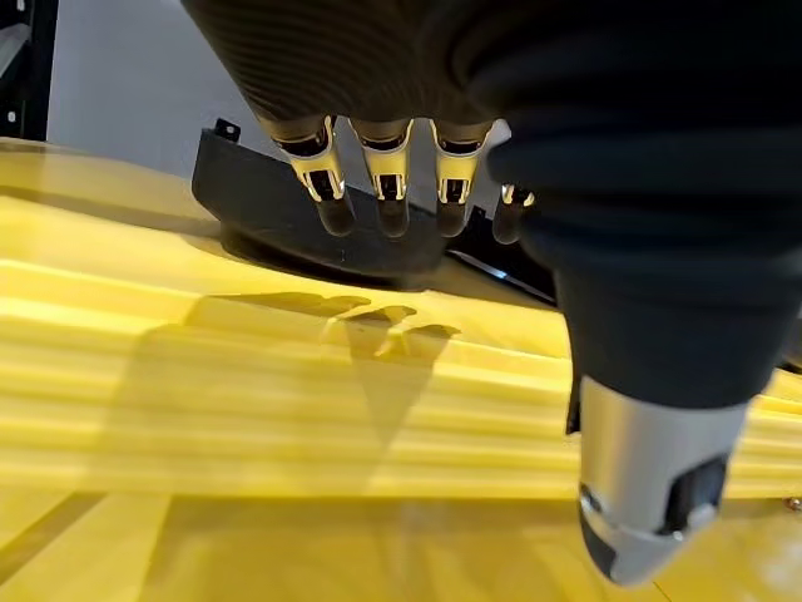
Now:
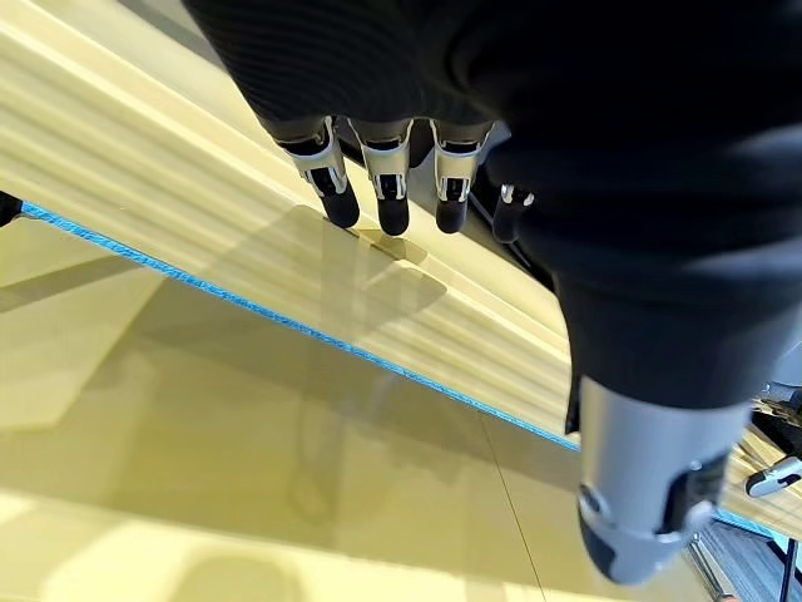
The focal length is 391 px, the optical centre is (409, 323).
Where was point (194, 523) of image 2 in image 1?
out of view
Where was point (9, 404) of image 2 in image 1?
out of view
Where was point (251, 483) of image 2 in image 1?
out of view
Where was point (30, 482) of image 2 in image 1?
out of view
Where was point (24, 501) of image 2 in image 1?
out of view
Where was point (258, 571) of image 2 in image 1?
out of view
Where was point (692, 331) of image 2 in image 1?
on the gripper
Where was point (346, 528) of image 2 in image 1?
out of view
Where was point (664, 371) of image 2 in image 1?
on the gripper
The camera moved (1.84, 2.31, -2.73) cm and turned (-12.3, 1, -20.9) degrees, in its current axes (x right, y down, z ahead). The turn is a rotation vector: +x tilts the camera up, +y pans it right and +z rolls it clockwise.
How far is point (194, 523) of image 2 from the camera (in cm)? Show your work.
Same point in image 1: out of view, so can't triangulate
Estimated depth ≈ 35.8 cm
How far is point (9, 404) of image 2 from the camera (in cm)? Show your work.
Same point in image 1: out of view, so can't triangulate
Estimated depth ≈ 33.9 cm
